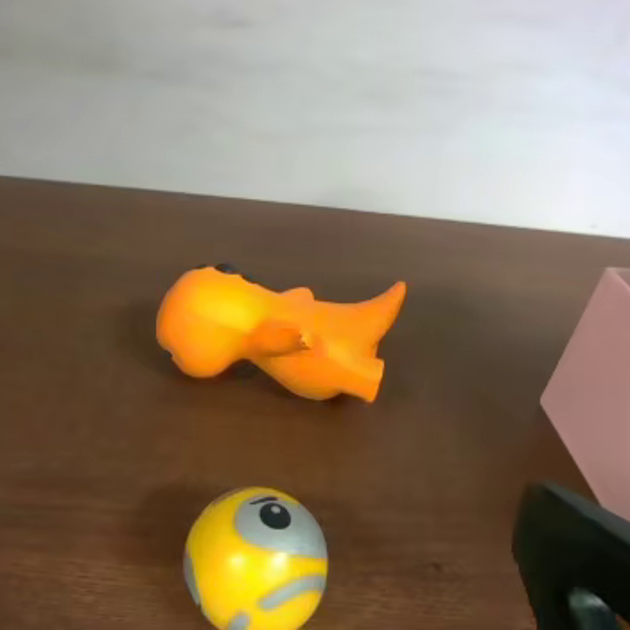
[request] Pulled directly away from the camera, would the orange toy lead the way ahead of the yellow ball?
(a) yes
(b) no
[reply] a
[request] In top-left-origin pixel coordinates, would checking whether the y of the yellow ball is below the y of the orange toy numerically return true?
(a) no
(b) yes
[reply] a
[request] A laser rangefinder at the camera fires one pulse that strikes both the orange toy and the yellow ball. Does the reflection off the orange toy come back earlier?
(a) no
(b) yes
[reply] a
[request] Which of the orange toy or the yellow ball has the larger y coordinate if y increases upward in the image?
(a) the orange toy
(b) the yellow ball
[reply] a
